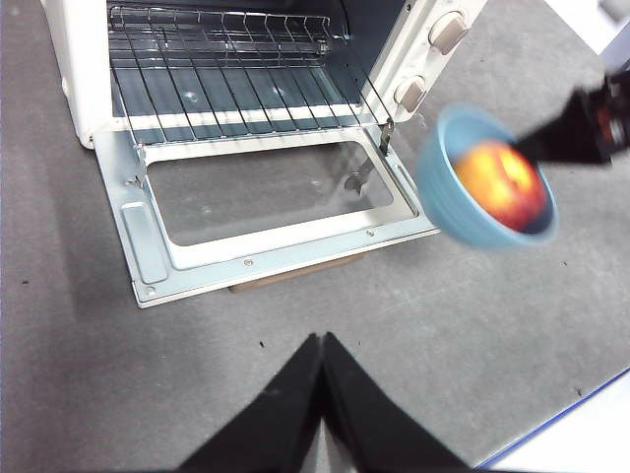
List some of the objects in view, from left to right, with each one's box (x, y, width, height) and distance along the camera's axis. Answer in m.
1. white toaster oven: [42, 0, 443, 307], 0.424 m
2. red and yellow apple: [454, 141, 92, 90], 0.370 m

